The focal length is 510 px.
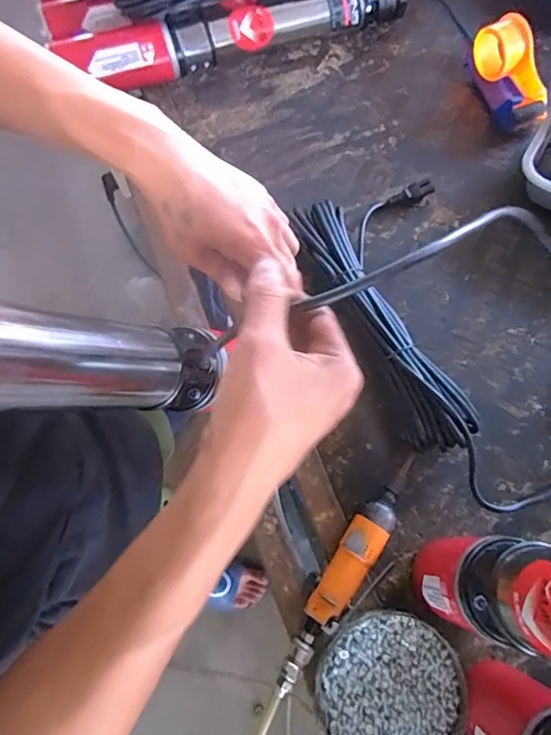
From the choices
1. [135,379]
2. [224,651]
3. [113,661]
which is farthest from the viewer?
[224,651]

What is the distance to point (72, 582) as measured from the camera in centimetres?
40.2

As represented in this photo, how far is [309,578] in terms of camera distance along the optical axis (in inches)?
21.06

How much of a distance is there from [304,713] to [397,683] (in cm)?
82.5

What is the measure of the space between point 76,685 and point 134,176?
0.956ft

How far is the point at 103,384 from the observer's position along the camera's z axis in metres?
0.344

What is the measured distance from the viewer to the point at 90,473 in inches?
17.26

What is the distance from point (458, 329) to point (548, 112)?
14.89 inches

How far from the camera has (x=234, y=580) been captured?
1.298m

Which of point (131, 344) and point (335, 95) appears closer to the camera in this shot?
point (131, 344)

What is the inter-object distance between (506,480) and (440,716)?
0.810ft

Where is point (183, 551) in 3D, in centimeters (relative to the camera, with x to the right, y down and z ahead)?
(-4.4, 9.0, 25.5)

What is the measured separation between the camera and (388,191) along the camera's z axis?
2.259 feet

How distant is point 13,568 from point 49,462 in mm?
76

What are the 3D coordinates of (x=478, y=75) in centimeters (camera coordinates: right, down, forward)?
(31.3, -44.9, 74.4)

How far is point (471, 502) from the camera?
0.566 meters

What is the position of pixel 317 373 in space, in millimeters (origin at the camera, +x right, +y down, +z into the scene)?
(23, 3, 270)

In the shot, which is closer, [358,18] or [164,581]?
[164,581]

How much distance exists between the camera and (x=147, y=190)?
338mm

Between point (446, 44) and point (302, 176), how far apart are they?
0.356m

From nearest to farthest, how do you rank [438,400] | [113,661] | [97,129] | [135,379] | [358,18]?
[113,661] < [97,129] < [135,379] < [438,400] < [358,18]

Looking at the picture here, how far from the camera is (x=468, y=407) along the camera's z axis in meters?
0.560

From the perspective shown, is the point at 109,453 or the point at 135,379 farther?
the point at 109,453
